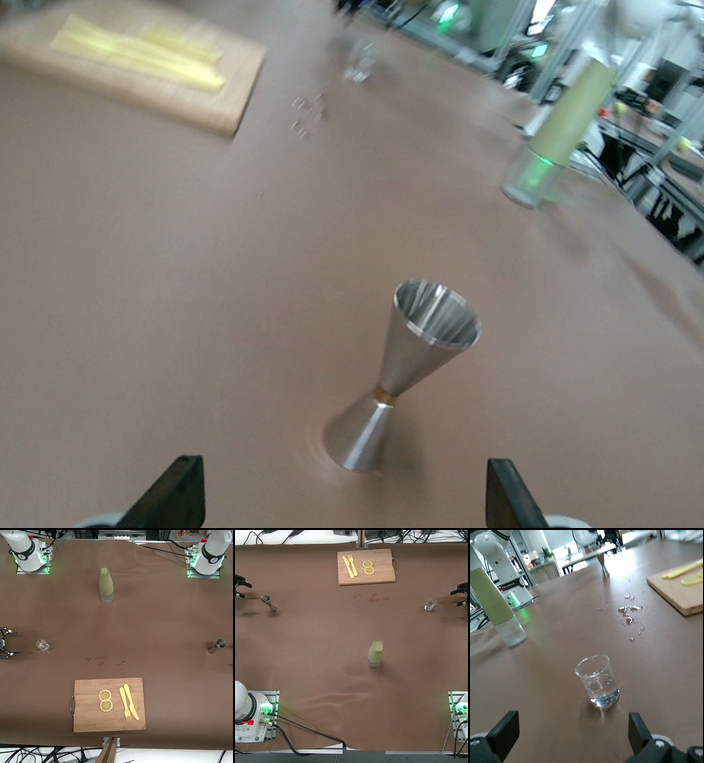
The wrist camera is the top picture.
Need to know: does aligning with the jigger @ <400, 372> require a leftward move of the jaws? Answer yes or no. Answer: No
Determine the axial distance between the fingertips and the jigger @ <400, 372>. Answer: The jigger @ <400, 372>: 88 mm.
